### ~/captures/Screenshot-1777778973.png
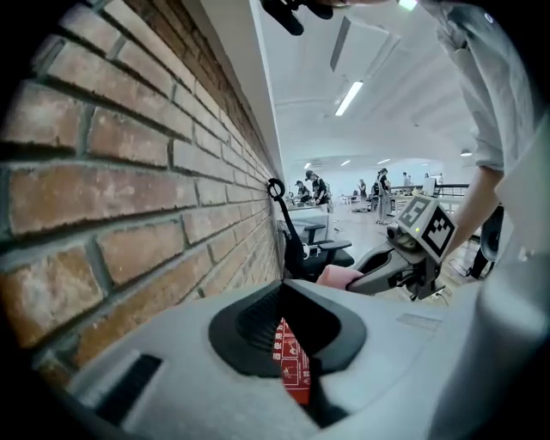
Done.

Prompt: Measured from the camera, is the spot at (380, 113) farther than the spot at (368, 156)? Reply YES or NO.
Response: NO

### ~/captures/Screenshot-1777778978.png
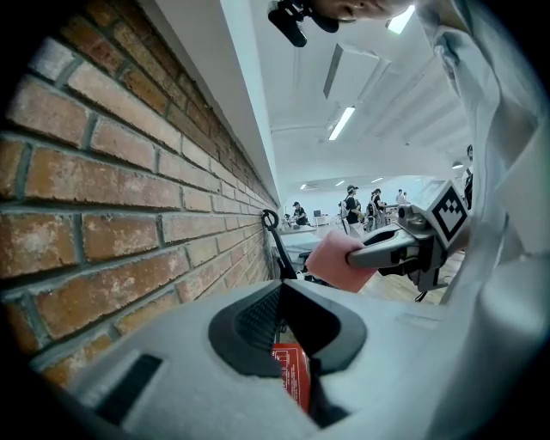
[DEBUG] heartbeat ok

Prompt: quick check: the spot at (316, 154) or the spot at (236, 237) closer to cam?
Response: spot at (236, 237)

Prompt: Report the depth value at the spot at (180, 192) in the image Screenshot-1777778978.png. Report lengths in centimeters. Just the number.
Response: 22.0

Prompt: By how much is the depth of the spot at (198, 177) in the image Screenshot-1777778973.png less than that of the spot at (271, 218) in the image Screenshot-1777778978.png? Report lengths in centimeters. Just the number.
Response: 93.8

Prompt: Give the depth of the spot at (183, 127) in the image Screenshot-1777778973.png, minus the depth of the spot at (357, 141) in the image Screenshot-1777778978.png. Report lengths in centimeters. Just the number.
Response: -301.4

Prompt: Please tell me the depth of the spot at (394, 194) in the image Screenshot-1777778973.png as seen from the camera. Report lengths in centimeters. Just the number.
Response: 287.5

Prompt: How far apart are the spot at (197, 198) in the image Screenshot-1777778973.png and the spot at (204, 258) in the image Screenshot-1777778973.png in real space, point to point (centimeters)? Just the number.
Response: 10.9

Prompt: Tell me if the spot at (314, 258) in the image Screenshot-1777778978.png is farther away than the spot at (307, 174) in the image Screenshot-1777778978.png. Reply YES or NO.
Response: NO

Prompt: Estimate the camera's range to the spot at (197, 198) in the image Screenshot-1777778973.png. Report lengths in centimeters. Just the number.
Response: 21.0

